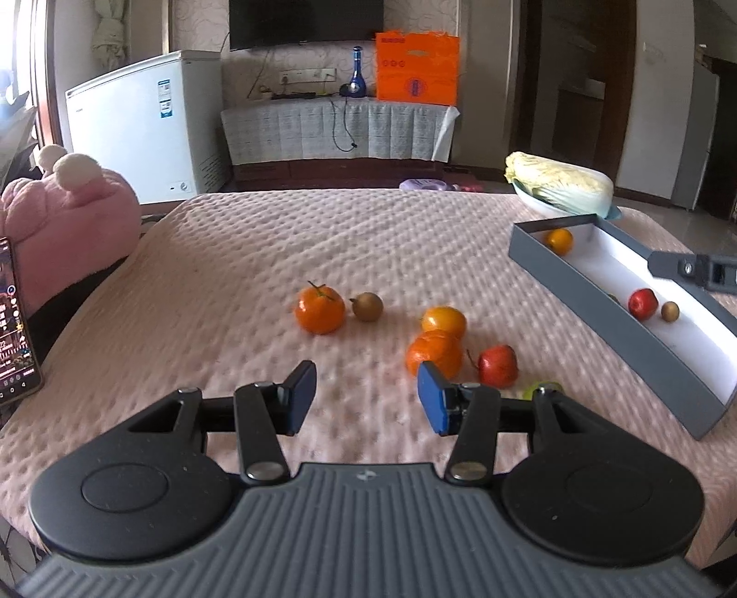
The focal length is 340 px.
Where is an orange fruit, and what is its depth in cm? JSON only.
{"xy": [321, 308], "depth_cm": 26.1}
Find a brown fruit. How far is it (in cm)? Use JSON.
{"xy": [367, 304], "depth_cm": 27.9}
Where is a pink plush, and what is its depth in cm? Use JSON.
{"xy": [78, 225], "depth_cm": 26.4}
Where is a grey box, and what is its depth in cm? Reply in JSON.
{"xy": [648, 358], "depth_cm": 21.0}
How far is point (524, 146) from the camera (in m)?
3.045
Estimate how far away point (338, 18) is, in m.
1.510
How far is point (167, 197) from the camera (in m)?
1.553
